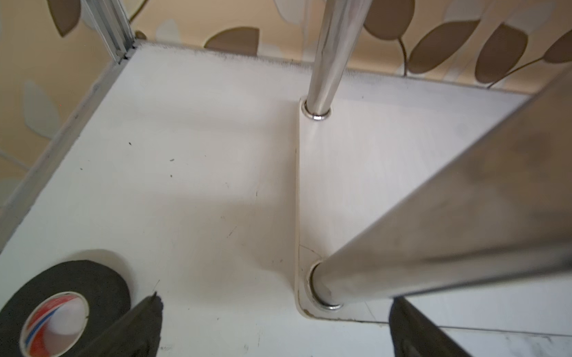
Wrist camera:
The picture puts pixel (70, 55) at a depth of 12.4 inches.
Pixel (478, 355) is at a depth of 8.1 inches.
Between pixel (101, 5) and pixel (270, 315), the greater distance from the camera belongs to pixel (101, 5).
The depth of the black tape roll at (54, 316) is 7.0 inches.
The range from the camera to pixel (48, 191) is 9.0 inches.
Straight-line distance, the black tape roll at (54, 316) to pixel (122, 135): 7.3 inches.
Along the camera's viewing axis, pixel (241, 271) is 8.5 inches out.
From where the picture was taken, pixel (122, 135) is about 10.9 inches away.
